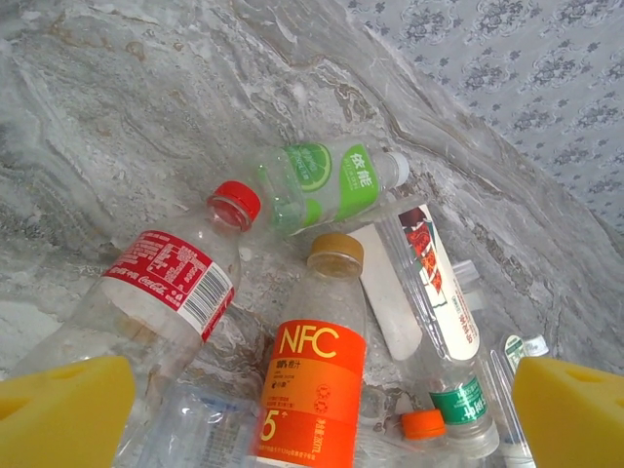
Is the spot at (x=321, y=103) nearer to the camera than the spot at (x=530, y=291), or the other way round?
Answer: Closer: the spot at (x=321, y=103)
Depth check: is the spot at (x=18, y=184) in front of the spot at (x=294, y=257) from the camera's point of view?
Answer: Yes
What is the distance between the camera and the NFC bottle @ (x=317, y=390)?
Answer: About 207 millimetres from the camera.
How long would a straight line from the red-label bottle @ (x=166, y=283) to the NFC bottle @ (x=317, y=390) be?
Answer: ~98 millimetres
Estimate the depth separation of the spot at (x=415, y=49) relative to the red-label bottle @ (x=166, y=283).
Answer: Just about 326 millimetres.
What depth does the camera see the spot at (x=521, y=434) at?
Answer: It's 304 millimetres away.
How far does the spot at (x=574, y=32) lie from the point of view of this shot?
Answer: 453 millimetres.
